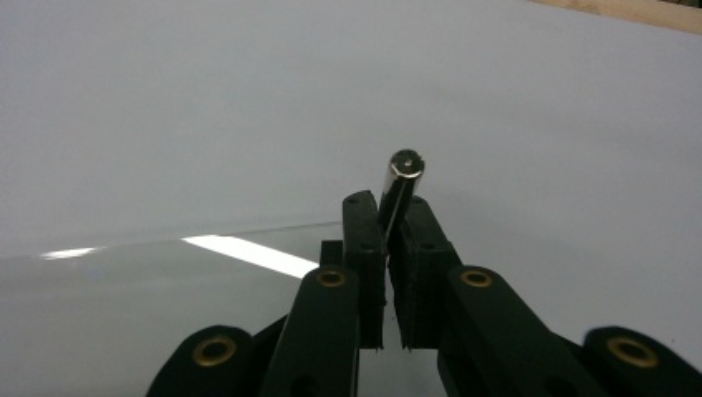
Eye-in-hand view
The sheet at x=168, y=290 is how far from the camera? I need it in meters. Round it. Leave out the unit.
0.13

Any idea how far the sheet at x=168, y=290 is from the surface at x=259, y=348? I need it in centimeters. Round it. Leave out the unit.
9

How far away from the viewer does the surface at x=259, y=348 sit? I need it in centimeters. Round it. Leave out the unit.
6

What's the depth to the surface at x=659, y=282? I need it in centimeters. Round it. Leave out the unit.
13

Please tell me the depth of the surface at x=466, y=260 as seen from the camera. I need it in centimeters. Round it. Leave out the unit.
14

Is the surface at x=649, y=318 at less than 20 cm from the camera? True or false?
true

